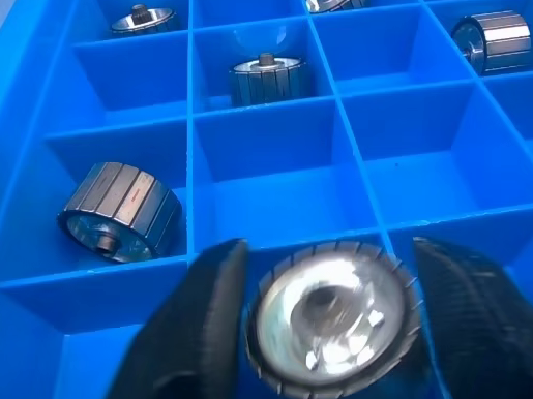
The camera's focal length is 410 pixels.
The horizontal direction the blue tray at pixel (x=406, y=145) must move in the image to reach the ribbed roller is left.
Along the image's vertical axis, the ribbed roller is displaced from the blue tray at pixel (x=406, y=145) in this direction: down.
